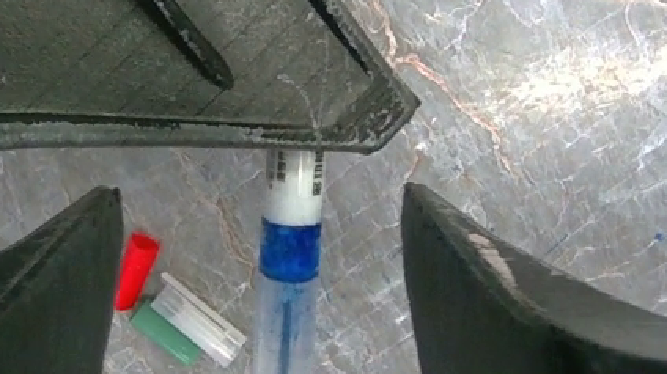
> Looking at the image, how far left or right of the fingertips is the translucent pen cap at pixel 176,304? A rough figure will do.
Left: 35 millimetres.
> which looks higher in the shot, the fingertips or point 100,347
The fingertips.
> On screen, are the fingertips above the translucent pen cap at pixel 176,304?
Yes.
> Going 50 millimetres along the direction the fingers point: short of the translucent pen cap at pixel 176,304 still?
No.
